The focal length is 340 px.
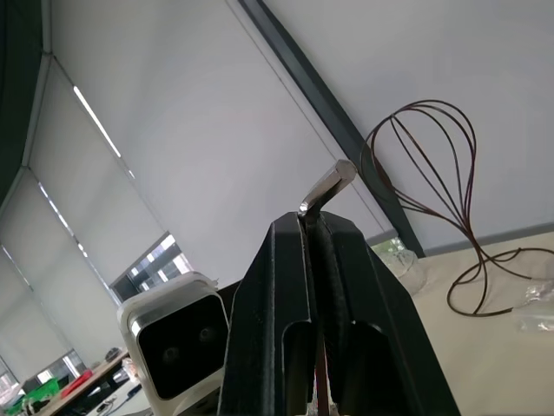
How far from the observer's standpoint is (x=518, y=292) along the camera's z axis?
43.5 centimetres

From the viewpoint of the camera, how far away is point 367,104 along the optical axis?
895 mm

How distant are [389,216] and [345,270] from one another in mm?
1037

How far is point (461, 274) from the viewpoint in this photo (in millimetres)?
564

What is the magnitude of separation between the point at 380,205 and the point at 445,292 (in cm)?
52.8

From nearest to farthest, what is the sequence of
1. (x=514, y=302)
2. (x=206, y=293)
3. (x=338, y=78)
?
1. (x=206, y=293)
2. (x=514, y=302)
3. (x=338, y=78)

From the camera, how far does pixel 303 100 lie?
39.81 inches

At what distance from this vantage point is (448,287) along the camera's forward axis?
554 mm

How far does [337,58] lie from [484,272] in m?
0.634

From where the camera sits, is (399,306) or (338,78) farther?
(338,78)

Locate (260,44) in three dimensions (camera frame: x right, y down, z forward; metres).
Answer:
(-0.047, -0.489, 1.018)

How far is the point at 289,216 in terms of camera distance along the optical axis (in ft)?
0.300

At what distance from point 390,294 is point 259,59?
1.087 meters

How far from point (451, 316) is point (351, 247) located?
19.22 inches

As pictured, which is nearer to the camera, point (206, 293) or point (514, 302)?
point (206, 293)

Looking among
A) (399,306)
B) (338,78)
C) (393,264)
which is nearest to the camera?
(399,306)

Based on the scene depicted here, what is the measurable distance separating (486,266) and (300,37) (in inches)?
29.14

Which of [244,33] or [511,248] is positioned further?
[244,33]

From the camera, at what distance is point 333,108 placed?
954 mm

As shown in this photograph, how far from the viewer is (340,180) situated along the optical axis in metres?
0.086

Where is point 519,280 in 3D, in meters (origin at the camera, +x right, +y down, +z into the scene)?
(0.322, 0.097, 0.453)

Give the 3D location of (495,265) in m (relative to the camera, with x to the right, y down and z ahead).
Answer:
(0.333, 0.087, 0.519)

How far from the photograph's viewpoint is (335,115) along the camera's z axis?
95.5cm
